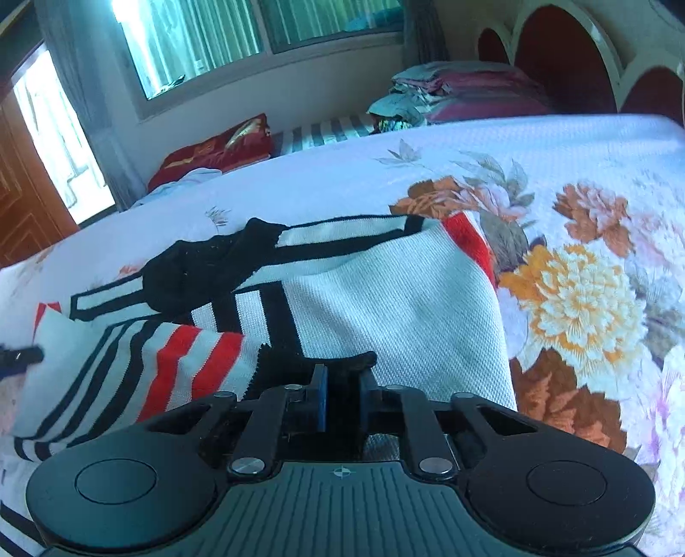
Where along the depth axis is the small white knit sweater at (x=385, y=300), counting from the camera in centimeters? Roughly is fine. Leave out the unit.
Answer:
19
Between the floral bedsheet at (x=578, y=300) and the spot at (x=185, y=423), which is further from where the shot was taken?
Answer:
floral bedsheet at (x=578, y=300)
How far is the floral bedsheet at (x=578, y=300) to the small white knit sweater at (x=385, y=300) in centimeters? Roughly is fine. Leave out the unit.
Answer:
13
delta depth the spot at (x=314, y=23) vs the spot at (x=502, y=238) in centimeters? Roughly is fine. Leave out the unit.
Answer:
115
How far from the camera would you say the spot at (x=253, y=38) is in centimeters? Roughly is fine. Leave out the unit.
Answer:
134
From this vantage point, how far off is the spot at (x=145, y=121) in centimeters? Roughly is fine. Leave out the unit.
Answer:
140
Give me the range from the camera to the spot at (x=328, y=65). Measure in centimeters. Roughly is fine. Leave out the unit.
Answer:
136
